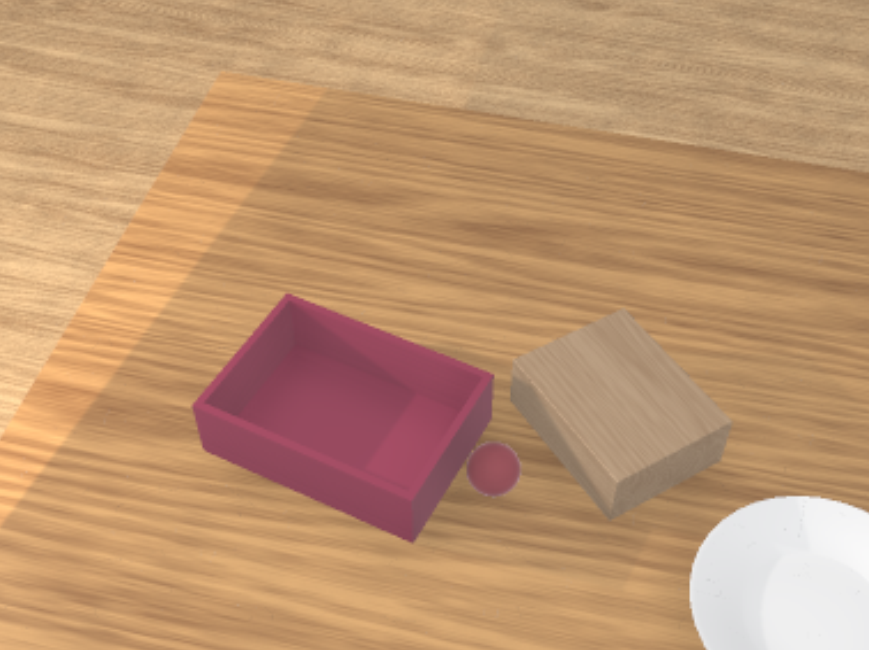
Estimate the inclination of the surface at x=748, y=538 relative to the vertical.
65 deg.
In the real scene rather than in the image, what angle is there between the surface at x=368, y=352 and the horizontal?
90 deg.
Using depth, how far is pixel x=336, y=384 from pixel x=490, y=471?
17.4 cm.
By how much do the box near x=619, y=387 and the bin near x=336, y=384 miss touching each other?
2.4 cm.
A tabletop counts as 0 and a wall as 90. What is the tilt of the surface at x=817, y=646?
0 deg.
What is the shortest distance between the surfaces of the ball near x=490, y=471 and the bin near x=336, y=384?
0.9 cm.
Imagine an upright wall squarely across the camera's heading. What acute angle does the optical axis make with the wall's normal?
47 deg.
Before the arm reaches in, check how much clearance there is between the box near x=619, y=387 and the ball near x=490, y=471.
3.8 cm.
